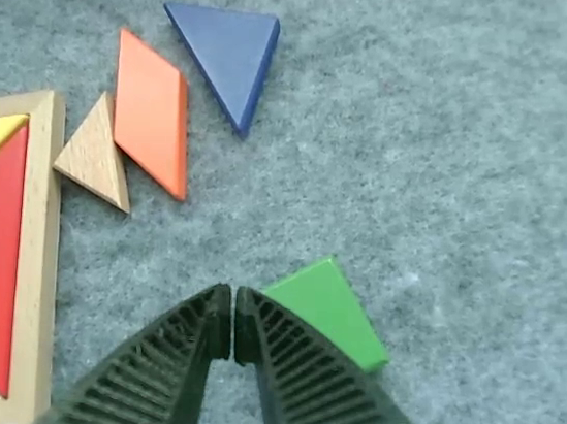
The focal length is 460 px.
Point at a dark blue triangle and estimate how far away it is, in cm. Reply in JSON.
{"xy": [231, 44], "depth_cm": 17.0}
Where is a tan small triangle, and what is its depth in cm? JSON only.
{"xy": [89, 160], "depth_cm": 16.6}
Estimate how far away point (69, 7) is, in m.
0.202
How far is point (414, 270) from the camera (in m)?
0.147
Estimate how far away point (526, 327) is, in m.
0.137
